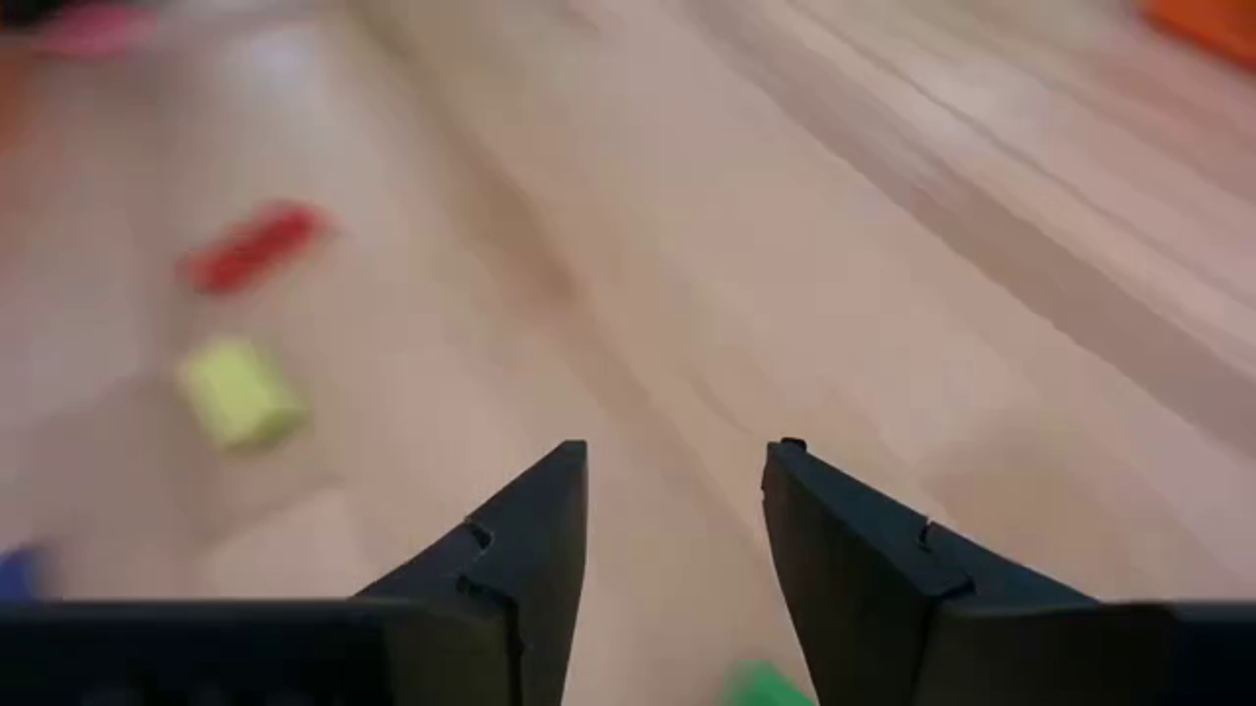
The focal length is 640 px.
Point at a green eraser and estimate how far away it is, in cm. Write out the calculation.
Position in the image: (242, 399)
Endpoints: (201, 420), (274, 371)
Size in the image = √((274 − 201)² + (420 − 371)²) = 88 px
Real size ≈ 3.0 cm
Distance from the camera = focal length × real size ÷ size in the image = 640 × 3.0 ÷ 88 = 21.8 cm
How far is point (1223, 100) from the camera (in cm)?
23.4
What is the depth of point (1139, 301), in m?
0.191
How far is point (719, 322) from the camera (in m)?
0.205
